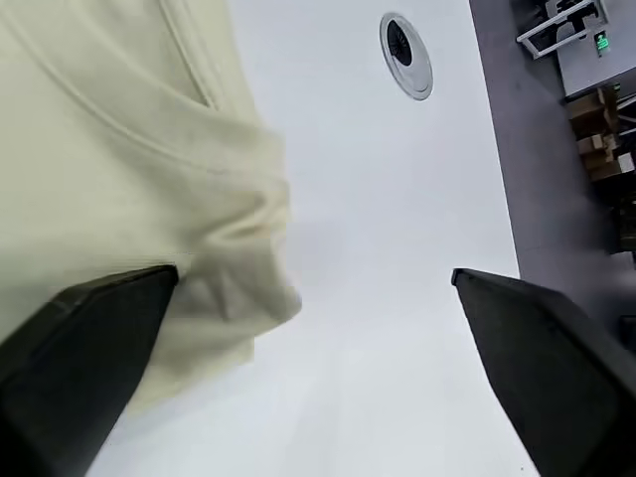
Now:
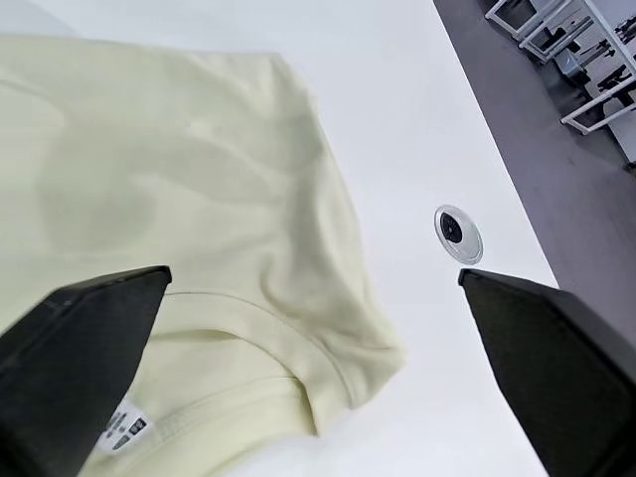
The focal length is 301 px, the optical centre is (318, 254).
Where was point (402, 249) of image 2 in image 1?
[331, 43]
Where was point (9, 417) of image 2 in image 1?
on the gripper
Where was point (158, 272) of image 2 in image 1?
on the gripper
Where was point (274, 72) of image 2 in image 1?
out of view
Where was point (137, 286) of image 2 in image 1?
on the gripper
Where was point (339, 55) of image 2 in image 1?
out of view
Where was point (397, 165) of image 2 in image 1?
out of view
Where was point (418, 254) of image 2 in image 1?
[353, 60]
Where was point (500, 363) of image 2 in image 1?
on the gripper
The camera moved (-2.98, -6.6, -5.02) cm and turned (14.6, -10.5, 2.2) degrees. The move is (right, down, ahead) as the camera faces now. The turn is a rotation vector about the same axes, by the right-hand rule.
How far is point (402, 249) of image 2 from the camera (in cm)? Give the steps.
Match in image 1: (331, 43)
Lens distortion: small
With the camera's turn undone = (331, 43) rotated by (-14.6, 10.5, -2.2) degrees = (376, 138)
Disparity in y = 138 - 249 = -111 px
Pixels from centre = 138 - 254 = -116 px
Depth = (focal length * move down - pixels from centre * move ahead) / disparity = (301 * (-6.6) - (-116) * (-5.02)) / (-111) = (-1986.6 - 582.32) / (-111) = -2568.92 / (-111) = 23.1 cm
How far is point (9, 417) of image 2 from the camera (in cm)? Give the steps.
Match in image 1: it moves with the camera, so can't triangulate
Depth by eye: about 4.5 cm
